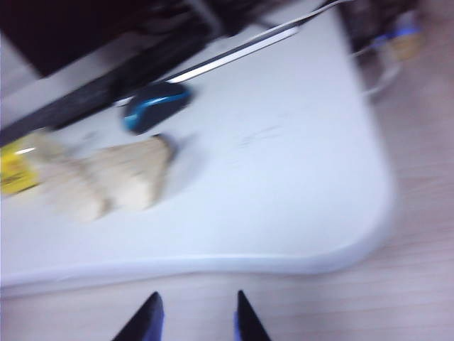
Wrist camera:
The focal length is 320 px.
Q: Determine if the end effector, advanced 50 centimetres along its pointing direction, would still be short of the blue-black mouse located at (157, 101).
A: Nope
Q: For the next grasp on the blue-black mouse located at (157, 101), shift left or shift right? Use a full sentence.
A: From the hand's current position, the blue-black mouse located at (157, 101) is to the left.
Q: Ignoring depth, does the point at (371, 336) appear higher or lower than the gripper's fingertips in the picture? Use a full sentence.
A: In the picture, the point at (371, 336) appears lower than the gripper's fingertips.
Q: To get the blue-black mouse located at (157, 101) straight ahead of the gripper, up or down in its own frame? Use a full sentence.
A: For pointing at the blue-black mouse located at (157, 101), the required vertical shift in the gripper's frame is down.
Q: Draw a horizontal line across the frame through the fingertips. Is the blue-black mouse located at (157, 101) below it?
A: Nope.
